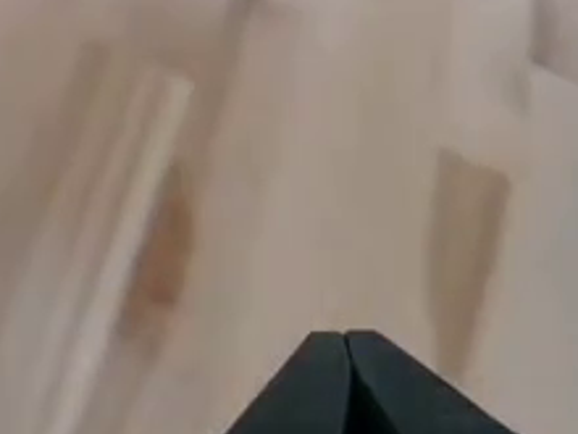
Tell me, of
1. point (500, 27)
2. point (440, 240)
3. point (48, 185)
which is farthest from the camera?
point (500, 27)

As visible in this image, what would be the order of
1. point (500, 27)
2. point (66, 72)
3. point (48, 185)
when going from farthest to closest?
point (500, 27), point (66, 72), point (48, 185)

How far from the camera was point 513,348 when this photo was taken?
0.293 metres

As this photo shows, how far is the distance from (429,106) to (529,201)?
0.053m

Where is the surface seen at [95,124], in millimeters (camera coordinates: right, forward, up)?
(-62, 272, 29)

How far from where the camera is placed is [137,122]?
27.8 centimetres

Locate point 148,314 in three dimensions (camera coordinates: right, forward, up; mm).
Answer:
(-41, 247, -28)

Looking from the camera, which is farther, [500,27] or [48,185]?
[500,27]

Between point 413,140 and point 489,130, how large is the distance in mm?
39

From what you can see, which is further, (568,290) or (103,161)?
(568,290)

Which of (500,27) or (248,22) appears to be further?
(500,27)

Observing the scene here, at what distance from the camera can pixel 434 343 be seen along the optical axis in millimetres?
281

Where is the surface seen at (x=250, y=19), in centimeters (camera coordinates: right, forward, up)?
(-1.4, 32.1, 7.4)

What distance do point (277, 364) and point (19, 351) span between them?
0.075 m

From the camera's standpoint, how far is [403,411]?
0.266 feet

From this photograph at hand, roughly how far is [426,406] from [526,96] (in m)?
0.300

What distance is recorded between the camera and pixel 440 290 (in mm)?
293

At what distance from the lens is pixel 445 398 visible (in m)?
0.085

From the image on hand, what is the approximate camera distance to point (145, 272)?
0.254 m

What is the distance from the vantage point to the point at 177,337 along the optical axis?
0.810 ft

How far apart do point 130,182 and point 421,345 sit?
10.8cm

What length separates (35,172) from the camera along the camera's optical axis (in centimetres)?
25.5

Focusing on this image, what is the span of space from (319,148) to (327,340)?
0.204 metres
